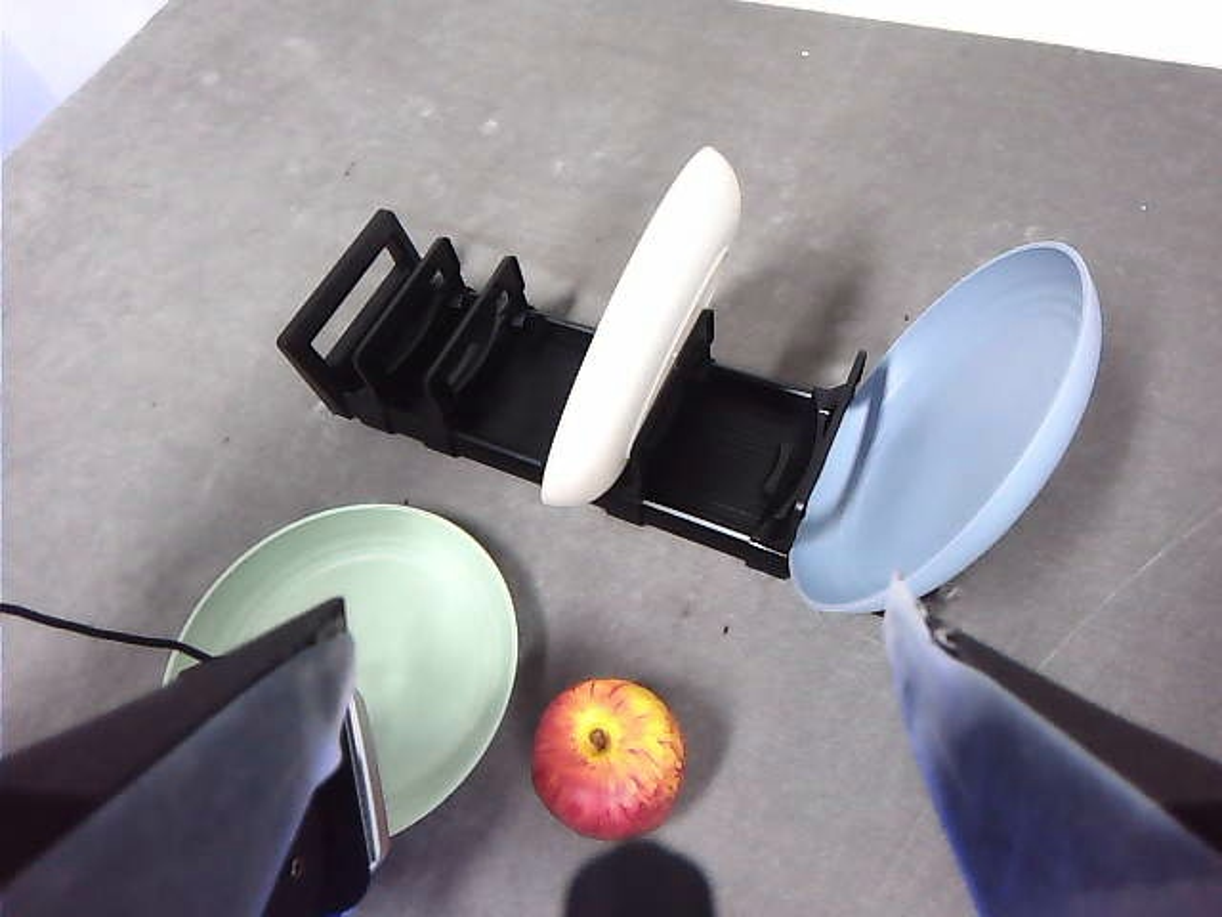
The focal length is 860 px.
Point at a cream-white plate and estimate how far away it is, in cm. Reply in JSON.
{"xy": [642, 323], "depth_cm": 35.6}
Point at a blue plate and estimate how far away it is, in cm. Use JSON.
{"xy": [957, 426], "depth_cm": 41.8}
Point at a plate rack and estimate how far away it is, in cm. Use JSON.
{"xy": [501, 390], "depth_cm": 57.0}
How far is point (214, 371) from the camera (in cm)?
62.1
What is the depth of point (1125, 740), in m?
0.090
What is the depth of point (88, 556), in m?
0.556
